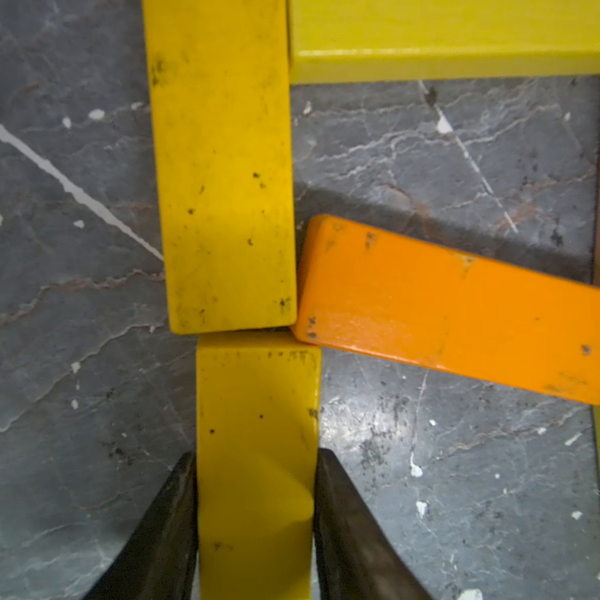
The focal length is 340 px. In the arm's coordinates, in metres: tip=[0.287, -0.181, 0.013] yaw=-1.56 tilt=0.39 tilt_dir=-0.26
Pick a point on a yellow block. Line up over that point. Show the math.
Yellow block: pixel (255, 416)
Spot straight below the gripper: (255, 477)
Gap right in the picture ≈ -0.001 m
Gap up in the picture ≈ 0.023 m
Picture right, in the arm's axes = (cos(yaw), sin(yaw)) = (cos(-1.56), sin(-1.56)) = (0.011, -1.000)
Picture up, in the arm's axes = (-sin(yaw), cos(yaw)) = (1.000, 0.011)
Move = gap right * picture right + gap up * picture up = -0.001 * (0.011, -1.000) + 0.023 * (1.000, 0.011) = (0.023, 0.001) m
Goal = tip + move = (0.287, -0.181) + (0.023, 0.001) = (0.310, -0.180) m
Distance to move = sqrt(0.023^2 + 0.001^2) = 0.023 m
Lined up to begin with (within 0.02 m)? 0.023 >= 0.02, so no
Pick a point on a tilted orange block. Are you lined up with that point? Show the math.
Tilted orange block: pixel (463, 312)
Spot straight below the gripper: (255, 477)
Gap right in the picture ≈ 0.049 m
Gap up in the picture ≈ 0.045 m
Picture right, in the arm's axes = (cos(yaw), sin(yaw)) = (cos(-1.56), sin(-1.56)) = (0.011, -1.000)
Picture up, in the arm's axes = (-sin(yaw), cos(yaw)) = (1.000, 0.011)
Move = gap right * picture right + gap up * picture up = 0.049 * (0.011, -1.000) + 0.045 * (1.000, 0.011) = (0.046, -0.049) m
Goal = tip + move = (0.287, -0.181) + (0.046, -0.049) = (0.333, -0.230) m
Distance to move = sqrt(0.046^2 + (-0.049)^2) = 0.067 m
Lined up (within 0.02 m)? 0.067 >= 0.02, so no
